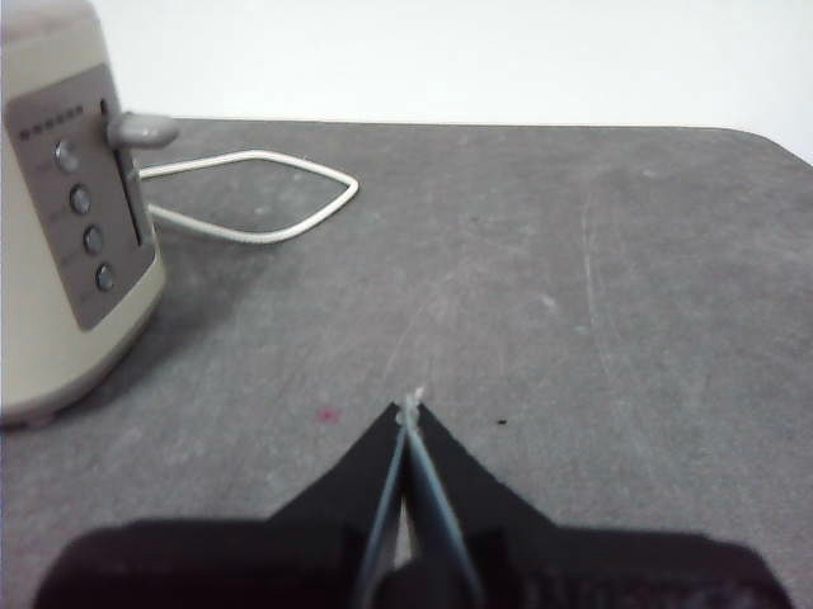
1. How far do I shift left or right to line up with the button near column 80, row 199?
151 mm to the left
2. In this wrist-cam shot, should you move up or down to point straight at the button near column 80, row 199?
up
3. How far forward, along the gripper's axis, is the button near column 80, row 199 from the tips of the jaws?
144 mm
